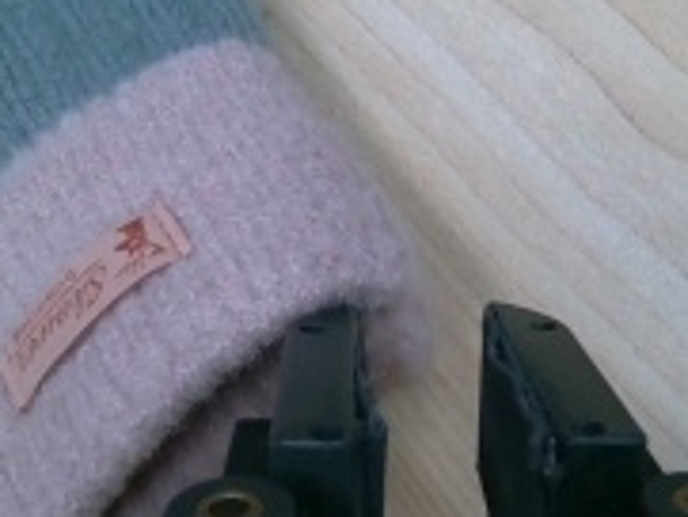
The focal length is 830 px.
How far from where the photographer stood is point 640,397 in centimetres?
13.6

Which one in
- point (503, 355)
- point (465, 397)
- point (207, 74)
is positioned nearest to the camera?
point (503, 355)

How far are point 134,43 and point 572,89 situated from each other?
79 millimetres

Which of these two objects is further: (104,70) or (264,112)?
(104,70)

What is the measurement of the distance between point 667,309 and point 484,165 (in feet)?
0.13

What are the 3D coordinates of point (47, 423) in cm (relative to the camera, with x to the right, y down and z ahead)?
(-3.8, 2.1, 10.4)

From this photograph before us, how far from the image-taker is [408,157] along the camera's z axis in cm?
15.3

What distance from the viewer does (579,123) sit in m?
0.15

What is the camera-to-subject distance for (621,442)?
0.07 meters

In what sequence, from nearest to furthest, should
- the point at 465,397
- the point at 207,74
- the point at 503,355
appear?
1. the point at 503,355
2. the point at 207,74
3. the point at 465,397

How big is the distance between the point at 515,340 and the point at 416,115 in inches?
2.87

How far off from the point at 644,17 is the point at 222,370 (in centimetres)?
10.7

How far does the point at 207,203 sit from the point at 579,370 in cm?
5.5

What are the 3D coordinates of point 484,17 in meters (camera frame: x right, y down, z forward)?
(0.027, -0.046, 0.160)

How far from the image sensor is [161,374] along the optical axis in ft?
0.33

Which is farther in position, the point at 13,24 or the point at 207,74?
the point at 13,24

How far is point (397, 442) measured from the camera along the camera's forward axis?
0.14 m

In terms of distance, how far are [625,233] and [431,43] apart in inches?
2.00

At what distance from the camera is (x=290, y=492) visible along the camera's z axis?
69mm

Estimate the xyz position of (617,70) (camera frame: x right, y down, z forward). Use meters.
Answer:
(0.050, -0.034, 0.154)

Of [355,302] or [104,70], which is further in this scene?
[104,70]

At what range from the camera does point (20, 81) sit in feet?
0.47

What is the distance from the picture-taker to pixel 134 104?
122 millimetres
